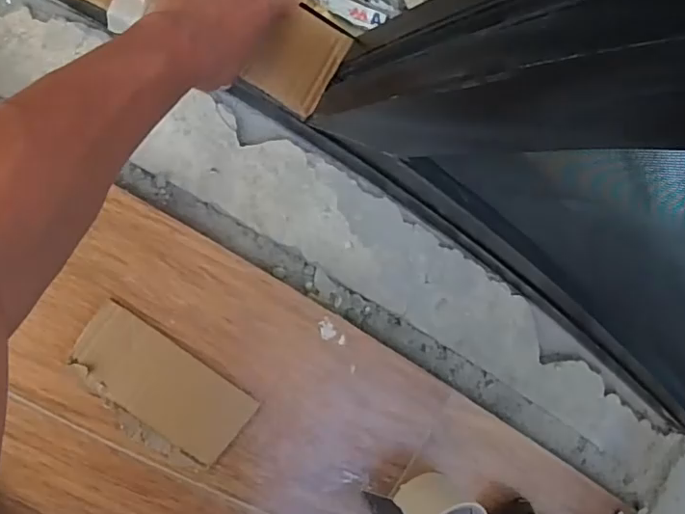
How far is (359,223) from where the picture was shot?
593mm

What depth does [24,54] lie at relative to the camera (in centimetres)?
45.2

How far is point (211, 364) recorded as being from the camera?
505mm

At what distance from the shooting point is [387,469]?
596 millimetres

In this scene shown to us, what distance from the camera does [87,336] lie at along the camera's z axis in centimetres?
45.2

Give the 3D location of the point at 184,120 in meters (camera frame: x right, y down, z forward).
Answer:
(-0.139, -0.125, 0.515)

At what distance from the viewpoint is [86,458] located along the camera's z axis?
1.526 feet

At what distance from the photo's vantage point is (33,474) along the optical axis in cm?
44.6

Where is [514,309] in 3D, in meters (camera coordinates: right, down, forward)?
(0.208, 0.058, 0.686)

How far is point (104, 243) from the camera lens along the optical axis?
456 millimetres

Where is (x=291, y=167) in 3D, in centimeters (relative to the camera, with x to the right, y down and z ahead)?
(-4.7, -8.5, 56.0)

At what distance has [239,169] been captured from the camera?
1.768 ft
